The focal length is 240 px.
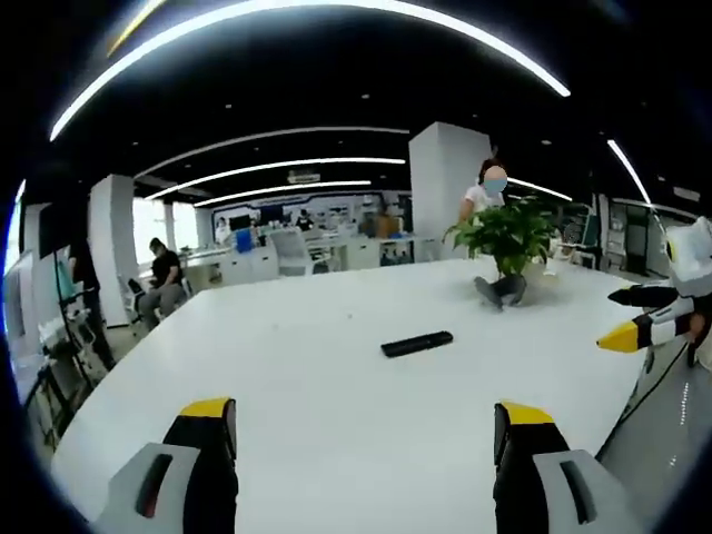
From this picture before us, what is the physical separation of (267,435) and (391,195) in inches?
230.33

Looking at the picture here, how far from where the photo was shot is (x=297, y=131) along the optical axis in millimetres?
3078

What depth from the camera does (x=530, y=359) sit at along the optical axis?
346 mm

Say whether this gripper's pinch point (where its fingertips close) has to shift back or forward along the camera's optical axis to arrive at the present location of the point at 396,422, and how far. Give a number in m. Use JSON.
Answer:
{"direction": "forward", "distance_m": 0.143}

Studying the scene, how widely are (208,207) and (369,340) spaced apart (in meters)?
6.184

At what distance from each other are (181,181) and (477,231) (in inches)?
229.70

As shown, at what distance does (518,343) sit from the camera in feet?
1.334

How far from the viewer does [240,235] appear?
3053mm

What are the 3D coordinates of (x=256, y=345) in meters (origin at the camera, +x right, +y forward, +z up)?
(-0.255, 0.481, -0.132)

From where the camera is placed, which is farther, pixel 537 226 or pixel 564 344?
pixel 537 226

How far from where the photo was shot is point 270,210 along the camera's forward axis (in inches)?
197.06

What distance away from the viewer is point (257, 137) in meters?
2.993

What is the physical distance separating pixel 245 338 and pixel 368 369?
326 millimetres

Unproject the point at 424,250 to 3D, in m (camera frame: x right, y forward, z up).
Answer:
(0.873, 3.599, 0.569)

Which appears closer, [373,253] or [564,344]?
[564,344]

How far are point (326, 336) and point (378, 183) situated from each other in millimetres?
5499

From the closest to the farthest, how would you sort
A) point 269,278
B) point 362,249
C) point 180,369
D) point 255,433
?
point 255,433, point 180,369, point 269,278, point 362,249

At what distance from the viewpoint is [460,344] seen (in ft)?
1.446

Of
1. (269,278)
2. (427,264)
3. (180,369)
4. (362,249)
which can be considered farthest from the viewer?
(362,249)

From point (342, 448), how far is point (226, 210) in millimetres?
6101

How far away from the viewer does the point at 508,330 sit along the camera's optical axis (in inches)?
18.27

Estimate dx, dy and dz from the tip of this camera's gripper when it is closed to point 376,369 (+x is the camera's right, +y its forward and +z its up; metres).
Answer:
(0.016, 0.262, -0.091)

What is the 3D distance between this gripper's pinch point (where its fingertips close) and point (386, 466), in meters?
0.164

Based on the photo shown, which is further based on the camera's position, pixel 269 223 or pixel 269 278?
pixel 269 223

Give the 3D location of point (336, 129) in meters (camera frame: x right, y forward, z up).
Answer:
(-0.527, 3.195, 2.572)

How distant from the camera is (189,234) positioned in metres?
4.374

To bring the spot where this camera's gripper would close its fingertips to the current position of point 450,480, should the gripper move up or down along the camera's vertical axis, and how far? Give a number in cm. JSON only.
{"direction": "down", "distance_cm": 14.8}
